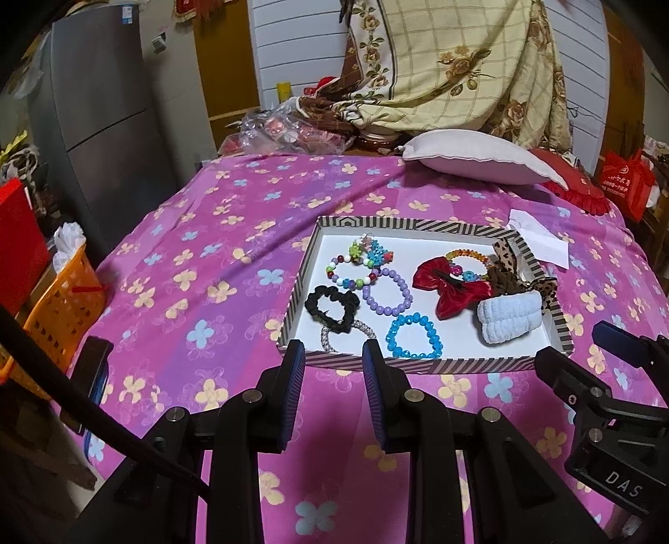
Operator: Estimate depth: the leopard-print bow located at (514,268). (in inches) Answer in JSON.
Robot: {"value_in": 12}
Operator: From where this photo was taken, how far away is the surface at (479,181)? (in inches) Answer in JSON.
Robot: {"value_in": 22}
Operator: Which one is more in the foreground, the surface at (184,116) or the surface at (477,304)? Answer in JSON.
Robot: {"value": "surface at (477,304)"}
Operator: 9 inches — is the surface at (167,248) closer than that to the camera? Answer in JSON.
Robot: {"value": false}
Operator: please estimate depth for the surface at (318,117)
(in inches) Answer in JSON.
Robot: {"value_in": 31}
